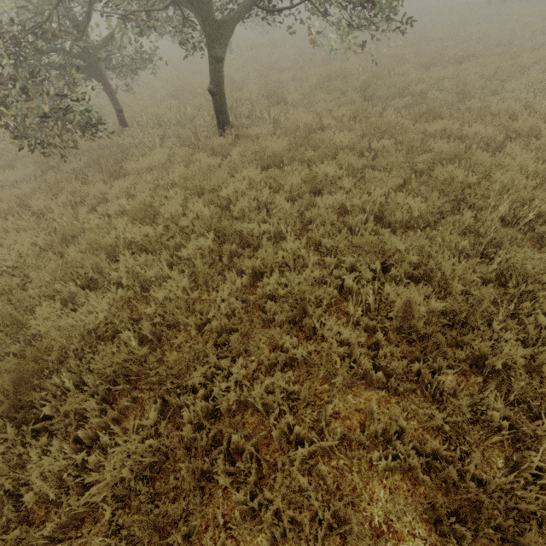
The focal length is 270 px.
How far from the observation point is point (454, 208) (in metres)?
4.85

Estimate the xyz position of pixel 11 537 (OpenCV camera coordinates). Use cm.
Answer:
(-203, 205, 212)

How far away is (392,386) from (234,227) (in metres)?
3.12

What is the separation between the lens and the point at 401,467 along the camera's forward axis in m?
2.33

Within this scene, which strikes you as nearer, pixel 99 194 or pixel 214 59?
pixel 99 194

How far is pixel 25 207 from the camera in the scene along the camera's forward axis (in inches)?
251

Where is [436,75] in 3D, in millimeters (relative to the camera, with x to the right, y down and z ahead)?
(5737, -6935, 9586)

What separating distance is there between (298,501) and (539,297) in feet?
11.0

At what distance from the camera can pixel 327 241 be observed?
4391 millimetres

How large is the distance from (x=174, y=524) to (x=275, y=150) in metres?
6.64

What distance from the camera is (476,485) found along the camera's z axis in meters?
2.22

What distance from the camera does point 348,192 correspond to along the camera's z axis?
536 cm

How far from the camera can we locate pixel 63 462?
2404 millimetres

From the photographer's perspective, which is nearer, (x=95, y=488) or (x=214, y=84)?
(x=95, y=488)

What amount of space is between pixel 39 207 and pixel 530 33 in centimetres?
2221

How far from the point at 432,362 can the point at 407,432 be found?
870 millimetres

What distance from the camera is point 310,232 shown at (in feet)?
14.4

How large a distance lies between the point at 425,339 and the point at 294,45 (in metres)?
24.3

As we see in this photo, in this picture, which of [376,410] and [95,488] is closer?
[95,488]

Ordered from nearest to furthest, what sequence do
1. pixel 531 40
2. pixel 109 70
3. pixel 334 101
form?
1. pixel 334 101
2. pixel 109 70
3. pixel 531 40

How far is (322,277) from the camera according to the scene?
3904 mm

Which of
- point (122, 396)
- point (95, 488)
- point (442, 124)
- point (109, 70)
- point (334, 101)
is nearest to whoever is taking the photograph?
point (95, 488)
